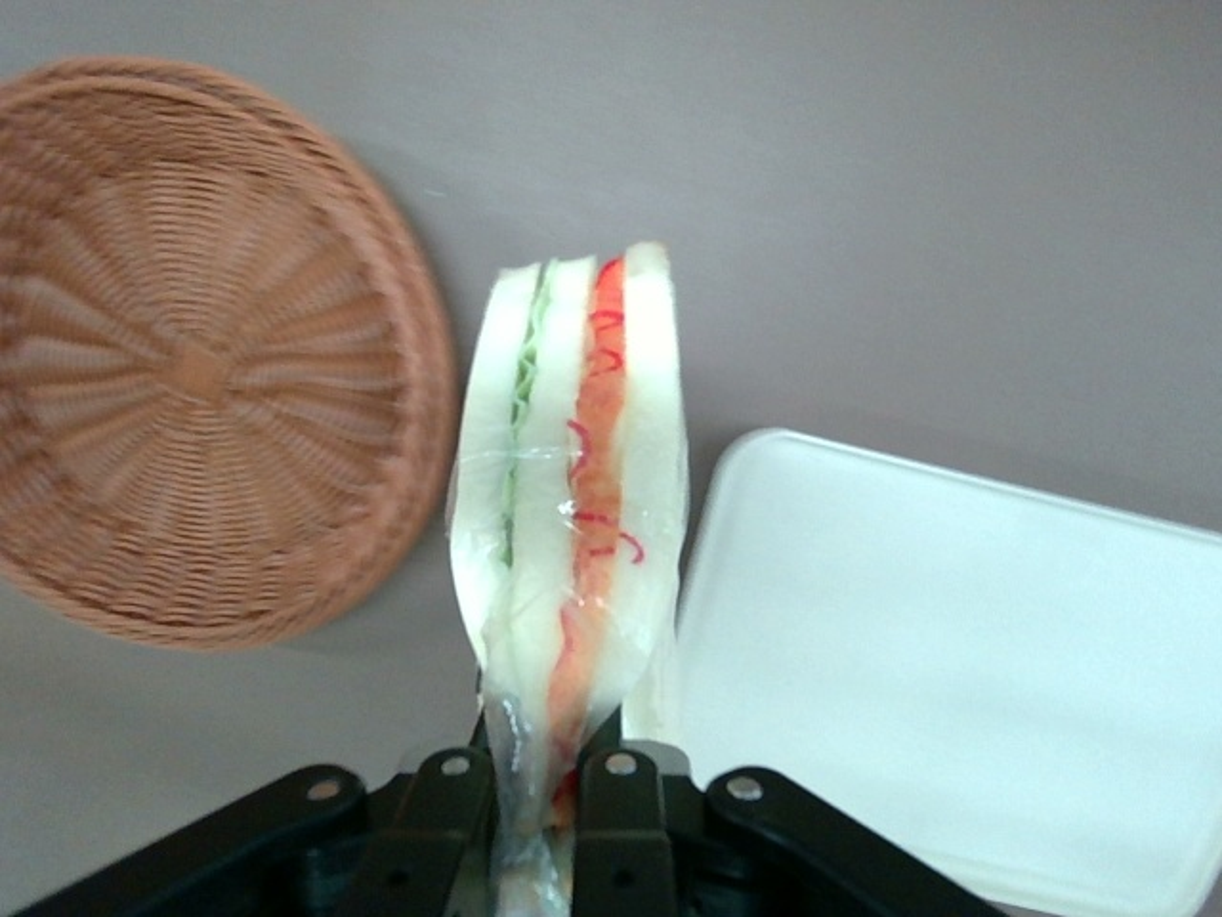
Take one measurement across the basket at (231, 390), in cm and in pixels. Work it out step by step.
True size ≈ 28.3 cm
Opposite edges: (228, 77), (228, 646)
Size in pixels = 646 - 77 = 569 px
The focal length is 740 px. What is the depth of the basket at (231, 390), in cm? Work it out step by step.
Depth = focal length × true size / size in pixels = 740 × 28.3 / 569 = 36.8 cm
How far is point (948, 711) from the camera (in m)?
0.454
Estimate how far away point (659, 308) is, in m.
0.177
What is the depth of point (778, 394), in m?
0.415
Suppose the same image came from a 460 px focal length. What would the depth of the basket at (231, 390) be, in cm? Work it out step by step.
Depth = focal length × true size / size in pixels = 460 × 28.3 / 569 = 22.9 cm
